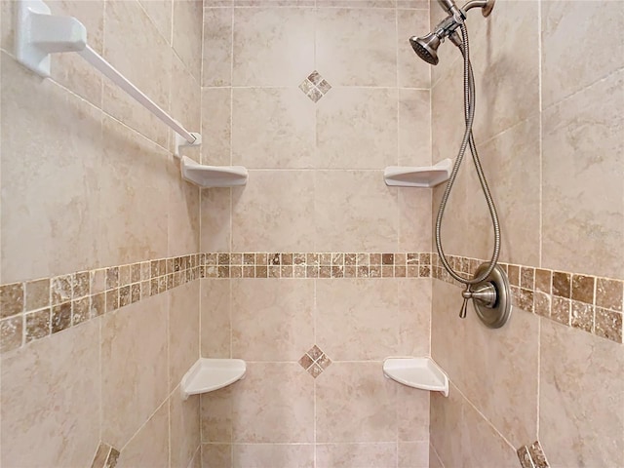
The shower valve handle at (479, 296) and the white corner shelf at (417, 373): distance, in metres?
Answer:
0.487 metres
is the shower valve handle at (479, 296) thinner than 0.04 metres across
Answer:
no
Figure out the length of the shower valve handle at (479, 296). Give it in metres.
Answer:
0.112 metres
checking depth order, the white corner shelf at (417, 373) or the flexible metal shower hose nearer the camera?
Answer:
the flexible metal shower hose
